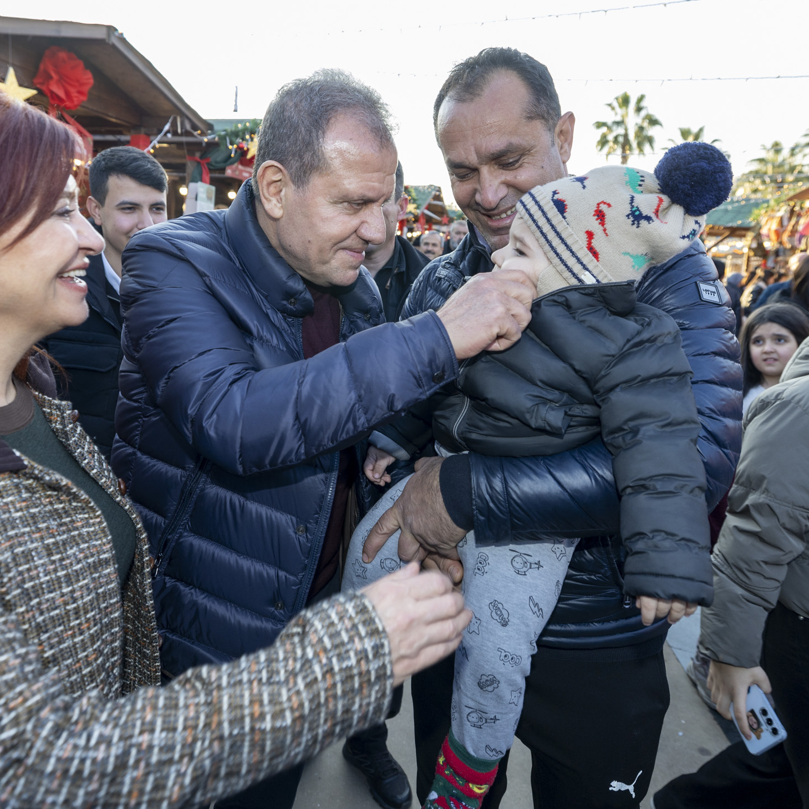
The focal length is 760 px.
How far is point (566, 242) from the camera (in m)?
1.15
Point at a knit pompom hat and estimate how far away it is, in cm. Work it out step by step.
Pixel: (626, 216)
Edges: (543, 247), (732, 174)
Apparent span = √((732 − 543)² + (247 − 174)²) = 203 px
Actual span ≈ 30.3 cm
Depth = focal length × actual span ÷ apparent span = 760 × 30.3 ÷ 203 = 113.4 cm
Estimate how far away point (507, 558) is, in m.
1.17
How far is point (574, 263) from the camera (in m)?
1.14
